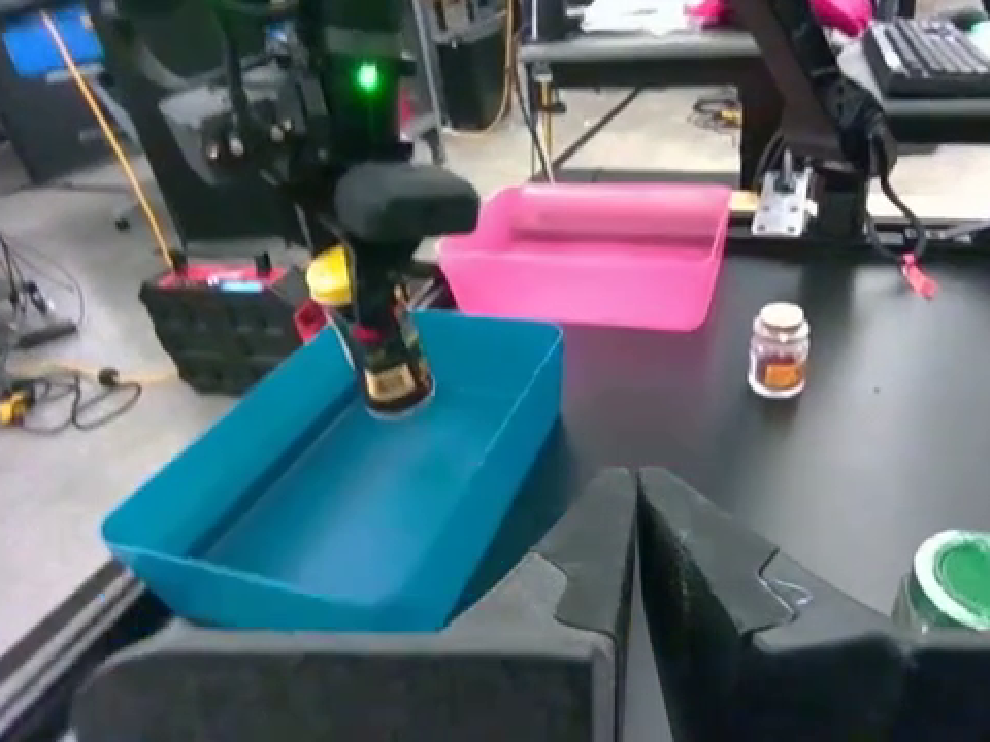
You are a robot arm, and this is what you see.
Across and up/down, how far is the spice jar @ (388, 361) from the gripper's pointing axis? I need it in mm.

Move the gripper 128 millimeters left and 79 millimeters down.

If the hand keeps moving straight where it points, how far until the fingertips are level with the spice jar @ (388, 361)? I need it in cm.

Something like 30.3 centimeters.

